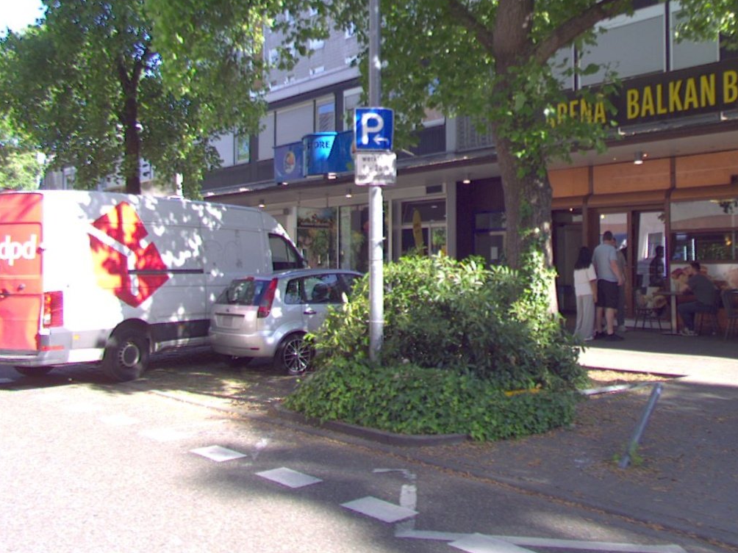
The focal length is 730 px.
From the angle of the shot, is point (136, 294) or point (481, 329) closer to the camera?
point (481, 329)

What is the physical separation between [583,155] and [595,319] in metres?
4.82

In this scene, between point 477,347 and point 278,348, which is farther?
point 278,348

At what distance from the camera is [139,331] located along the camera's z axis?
10.9m

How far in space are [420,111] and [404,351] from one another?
3532mm

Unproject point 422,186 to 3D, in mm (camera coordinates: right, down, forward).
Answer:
(1408, -2270, 18818)

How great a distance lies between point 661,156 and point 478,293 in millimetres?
8374

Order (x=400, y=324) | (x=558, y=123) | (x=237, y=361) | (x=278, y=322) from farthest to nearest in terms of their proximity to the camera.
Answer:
(x=237, y=361)
(x=278, y=322)
(x=558, y=123)
(x=400, y=324)

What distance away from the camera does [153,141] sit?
19.8 meters

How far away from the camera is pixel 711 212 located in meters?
22.5

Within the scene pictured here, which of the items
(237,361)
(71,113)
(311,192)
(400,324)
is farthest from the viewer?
(311,192)

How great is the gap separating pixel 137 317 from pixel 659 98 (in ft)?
29.1

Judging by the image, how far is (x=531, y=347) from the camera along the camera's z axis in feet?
23.7

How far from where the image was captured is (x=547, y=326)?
28.1 ft

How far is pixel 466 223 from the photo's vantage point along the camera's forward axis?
61.2 feet

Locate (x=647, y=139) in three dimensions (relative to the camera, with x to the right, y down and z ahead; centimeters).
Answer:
(478, -229, 1210)

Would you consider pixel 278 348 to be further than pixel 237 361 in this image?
No

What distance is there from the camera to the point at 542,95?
8.18 meters

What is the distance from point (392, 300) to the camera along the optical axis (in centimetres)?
779

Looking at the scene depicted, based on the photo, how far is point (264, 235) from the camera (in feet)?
43.0

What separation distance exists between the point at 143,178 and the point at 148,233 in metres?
6.98

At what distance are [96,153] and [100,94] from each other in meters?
2.50

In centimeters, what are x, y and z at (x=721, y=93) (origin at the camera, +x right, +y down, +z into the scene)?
(559, -283, 1102)
